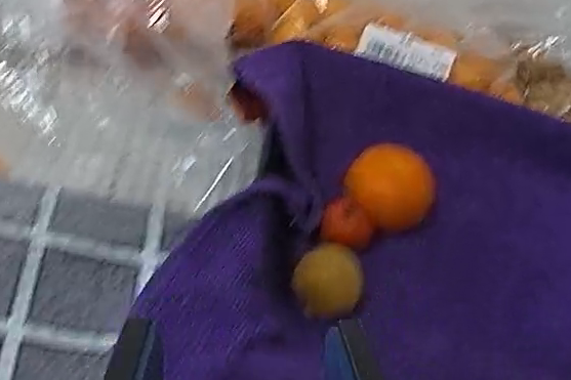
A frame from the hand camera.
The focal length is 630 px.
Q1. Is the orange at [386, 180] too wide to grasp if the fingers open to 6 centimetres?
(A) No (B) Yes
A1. (A) No

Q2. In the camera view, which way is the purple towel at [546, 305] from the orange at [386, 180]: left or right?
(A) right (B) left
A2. (A) right

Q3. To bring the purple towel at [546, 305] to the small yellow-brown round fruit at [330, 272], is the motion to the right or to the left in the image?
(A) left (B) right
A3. (A) left

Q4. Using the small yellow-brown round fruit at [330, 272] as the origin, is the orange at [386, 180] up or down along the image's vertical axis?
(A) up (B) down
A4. (A) up

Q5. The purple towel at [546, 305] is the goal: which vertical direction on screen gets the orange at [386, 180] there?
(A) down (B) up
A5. (A) down

